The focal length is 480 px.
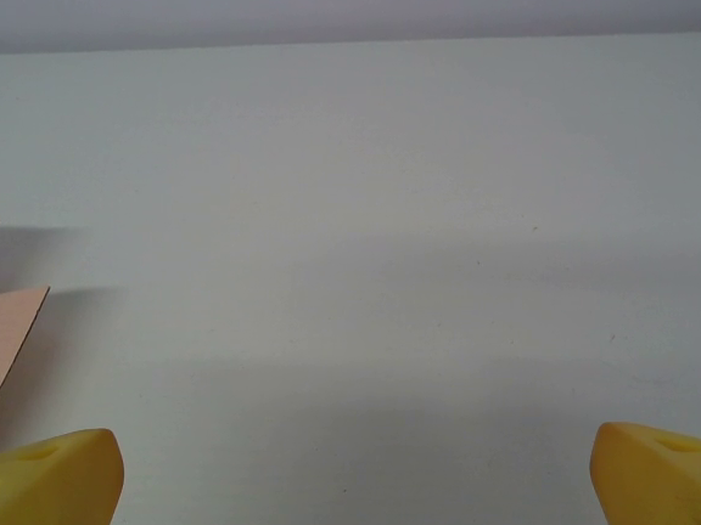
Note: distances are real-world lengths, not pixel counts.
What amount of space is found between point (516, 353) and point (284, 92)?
24.6 cm

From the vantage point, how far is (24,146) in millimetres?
308

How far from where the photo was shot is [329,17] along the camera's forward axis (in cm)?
41.0

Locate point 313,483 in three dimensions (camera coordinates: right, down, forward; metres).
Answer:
(-0.012, 0.073, 0.155)

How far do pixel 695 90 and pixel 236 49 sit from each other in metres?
0.340

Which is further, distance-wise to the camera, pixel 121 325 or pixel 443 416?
pixel 121 325

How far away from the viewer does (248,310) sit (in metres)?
0.212

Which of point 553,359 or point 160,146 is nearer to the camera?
point 553,359

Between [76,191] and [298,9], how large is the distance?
248 mm

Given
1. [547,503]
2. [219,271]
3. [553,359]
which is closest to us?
[547,503]

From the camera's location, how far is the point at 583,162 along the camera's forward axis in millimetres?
268

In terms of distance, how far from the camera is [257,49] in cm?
39.3

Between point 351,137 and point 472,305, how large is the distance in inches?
5.64

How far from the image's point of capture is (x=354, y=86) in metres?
0.342

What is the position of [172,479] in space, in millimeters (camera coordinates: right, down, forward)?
(-60, 73, 158)

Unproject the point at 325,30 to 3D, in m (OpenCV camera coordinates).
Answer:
(-0.022, -0.203, 0.418)

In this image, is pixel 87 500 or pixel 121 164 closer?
pixel 87 500

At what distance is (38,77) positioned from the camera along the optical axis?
1.239ft

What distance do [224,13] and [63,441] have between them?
0.417 metres

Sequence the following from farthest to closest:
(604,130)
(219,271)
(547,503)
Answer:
(604,130), (219,271), (547,503)

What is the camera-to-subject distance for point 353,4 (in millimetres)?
401

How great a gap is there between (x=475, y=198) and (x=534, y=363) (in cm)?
10.0

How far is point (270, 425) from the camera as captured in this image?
17.0 cm
